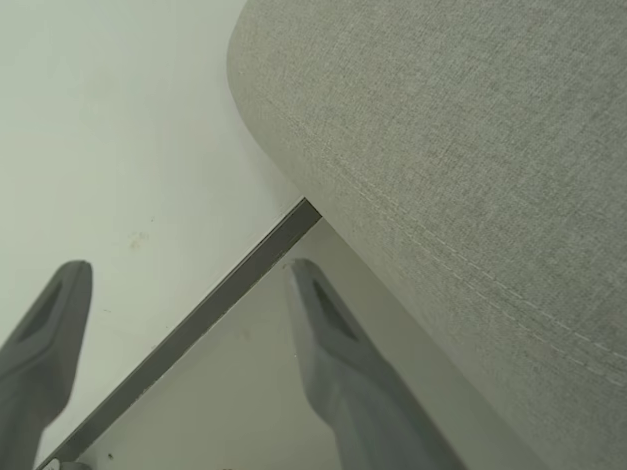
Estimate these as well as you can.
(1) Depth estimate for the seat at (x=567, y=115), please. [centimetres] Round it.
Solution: 20 centimetres
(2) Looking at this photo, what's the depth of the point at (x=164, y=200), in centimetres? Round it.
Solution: 65 centimetres
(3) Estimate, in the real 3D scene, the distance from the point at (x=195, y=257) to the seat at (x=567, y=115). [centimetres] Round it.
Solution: 59 centimetres
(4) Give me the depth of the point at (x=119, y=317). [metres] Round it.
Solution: 0.73 metres
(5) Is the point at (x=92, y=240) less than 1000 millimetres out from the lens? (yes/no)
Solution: yes
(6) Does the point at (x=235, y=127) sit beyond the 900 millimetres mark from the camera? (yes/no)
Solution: no
